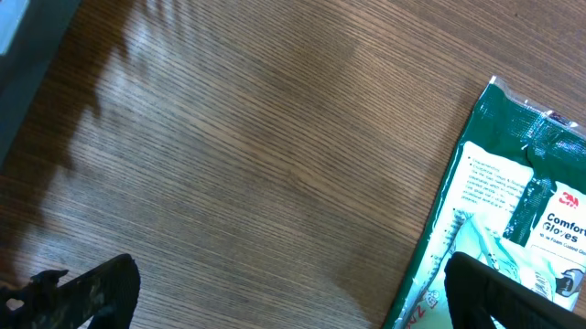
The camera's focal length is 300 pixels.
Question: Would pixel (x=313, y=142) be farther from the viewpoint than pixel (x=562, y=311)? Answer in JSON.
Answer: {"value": true}

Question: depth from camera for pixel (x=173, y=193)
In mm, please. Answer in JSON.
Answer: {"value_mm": 180}

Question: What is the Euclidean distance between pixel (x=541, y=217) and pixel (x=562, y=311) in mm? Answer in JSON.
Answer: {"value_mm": 183}

